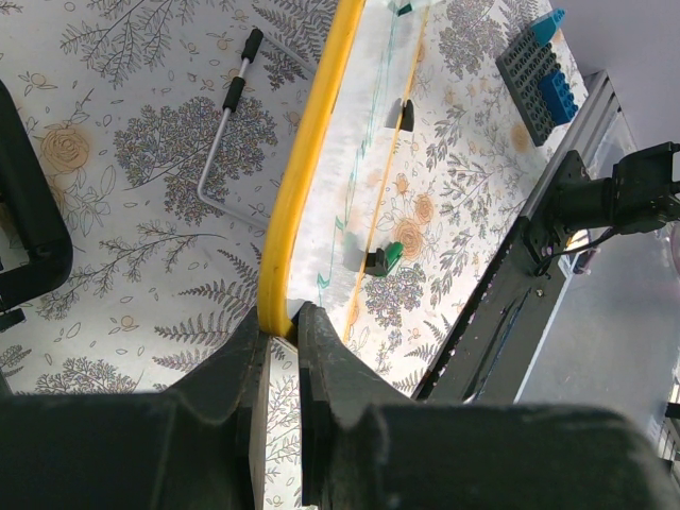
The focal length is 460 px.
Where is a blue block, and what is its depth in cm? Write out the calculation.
Location: (557, 95)
Opposite edges: (549, 74), (568, 121)
Size in pixels = √((568 - 549)² + (121 - 74)²) = 51 px
Actual size ≈ 6.8 cm
Distance from the camera = focal length × actual size / size in pixels = 460 × 6.8 / 51 = 61.3 cm
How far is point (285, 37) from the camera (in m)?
0.385
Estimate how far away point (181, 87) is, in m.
0.329
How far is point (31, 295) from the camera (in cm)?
23.9
